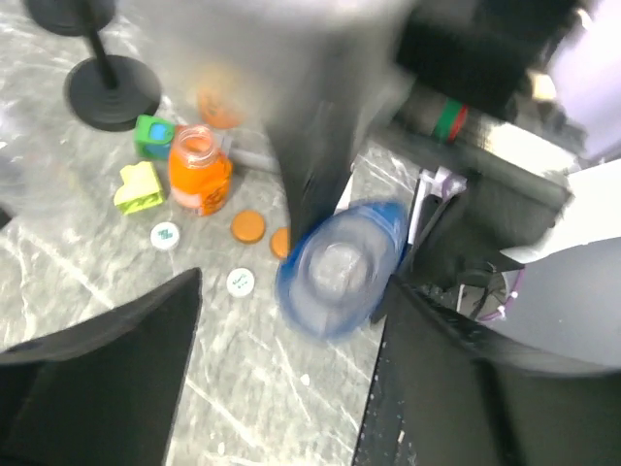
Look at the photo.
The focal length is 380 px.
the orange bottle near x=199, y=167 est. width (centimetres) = 6
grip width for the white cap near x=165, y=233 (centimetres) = 3
